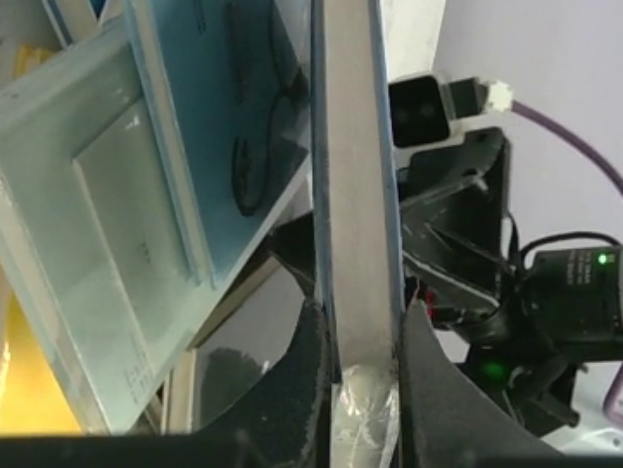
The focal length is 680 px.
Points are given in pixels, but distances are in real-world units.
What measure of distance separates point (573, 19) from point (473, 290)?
69.3 cm

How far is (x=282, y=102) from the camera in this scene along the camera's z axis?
0.331m

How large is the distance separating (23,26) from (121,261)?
11.3 centimetres

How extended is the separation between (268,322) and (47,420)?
143mm

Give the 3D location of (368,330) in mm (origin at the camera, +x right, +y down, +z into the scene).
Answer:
(12, 20, 138)

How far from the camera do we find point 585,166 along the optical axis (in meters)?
0.850

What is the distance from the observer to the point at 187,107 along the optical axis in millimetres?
256

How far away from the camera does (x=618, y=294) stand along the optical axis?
0.361 metres

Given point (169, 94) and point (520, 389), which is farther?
point (520, 389)

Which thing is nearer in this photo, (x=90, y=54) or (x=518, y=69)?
(x=90, y=54)

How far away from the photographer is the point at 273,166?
338mm

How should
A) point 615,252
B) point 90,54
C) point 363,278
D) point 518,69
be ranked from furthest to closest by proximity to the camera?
point 518,69, point 615,252, point 90,54, point 363,278

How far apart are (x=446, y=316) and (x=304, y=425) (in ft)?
0.865

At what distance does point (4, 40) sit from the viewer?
0.286 m

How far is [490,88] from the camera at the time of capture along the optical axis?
0.398 meters

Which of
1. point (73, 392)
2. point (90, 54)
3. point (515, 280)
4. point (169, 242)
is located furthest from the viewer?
point (515, 280)

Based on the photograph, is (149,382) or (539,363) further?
(539,363)

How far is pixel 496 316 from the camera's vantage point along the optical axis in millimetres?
397

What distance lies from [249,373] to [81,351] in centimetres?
18.5

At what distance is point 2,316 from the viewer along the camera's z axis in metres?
0.303

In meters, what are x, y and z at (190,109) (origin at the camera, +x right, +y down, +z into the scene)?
(-0.045, -0.047, 0.259)

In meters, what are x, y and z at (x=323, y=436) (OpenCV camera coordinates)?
(0.002, 0.028, 0.096)

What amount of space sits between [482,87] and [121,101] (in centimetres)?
23.4
